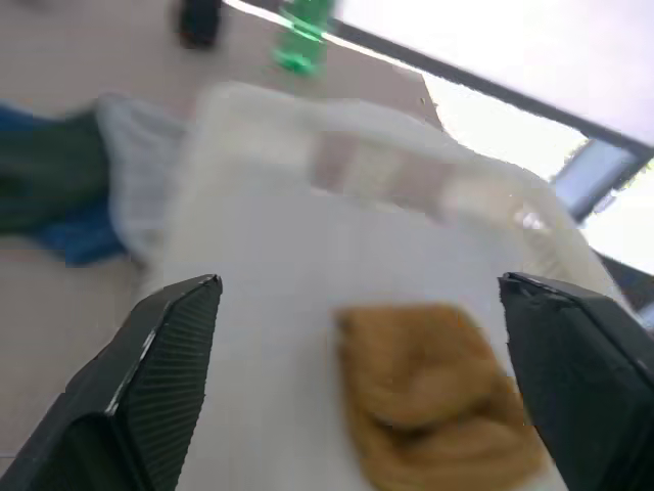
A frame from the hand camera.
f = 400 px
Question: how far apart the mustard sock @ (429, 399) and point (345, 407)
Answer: 4.3 cm

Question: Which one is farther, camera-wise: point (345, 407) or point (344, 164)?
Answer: Point (344, 164)

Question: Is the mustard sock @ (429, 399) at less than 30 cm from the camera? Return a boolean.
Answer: True

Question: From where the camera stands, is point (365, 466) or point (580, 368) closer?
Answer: Point (580, 368)

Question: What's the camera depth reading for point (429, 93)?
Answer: 64.0 cm

